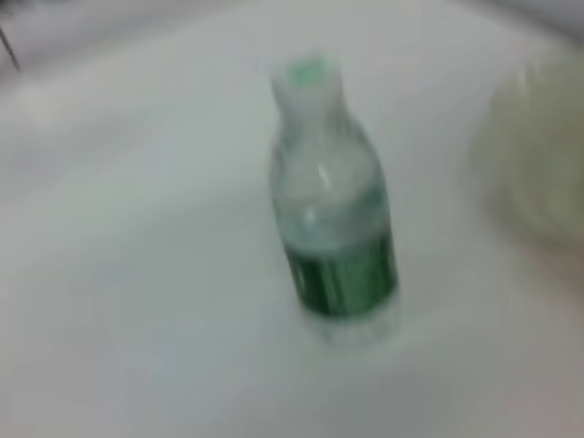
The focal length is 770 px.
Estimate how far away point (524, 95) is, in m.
0.530
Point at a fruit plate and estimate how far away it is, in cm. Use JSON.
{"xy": [541, 140], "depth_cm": 52.7}
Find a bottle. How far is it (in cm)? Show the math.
Pixel: (329, 197)
Opposite edges: (276, 211), (384, 187)
Size in pixels = sqrt((384 - 276)^2 + (211 - 187)^2) = 111 px
Actual size ≈ 5.7 cm
Distance = focal length * actual size / size in pixels = 770 * 5.7 / 111 = 39.5 cm
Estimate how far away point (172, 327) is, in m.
0.501
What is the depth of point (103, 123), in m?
0.728
